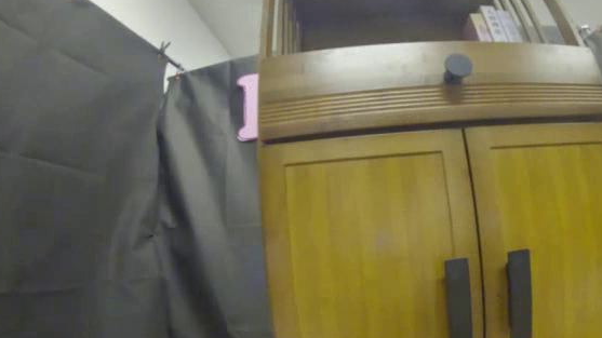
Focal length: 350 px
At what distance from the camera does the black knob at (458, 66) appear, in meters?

~0.400 m.

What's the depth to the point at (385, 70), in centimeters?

~44.2 cm.

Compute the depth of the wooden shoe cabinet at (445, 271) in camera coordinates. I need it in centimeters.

~35.9 cm.

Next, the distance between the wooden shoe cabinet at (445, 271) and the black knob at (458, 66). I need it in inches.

~11.7 in.

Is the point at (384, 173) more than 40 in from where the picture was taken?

No.

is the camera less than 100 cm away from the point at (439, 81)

Yes.

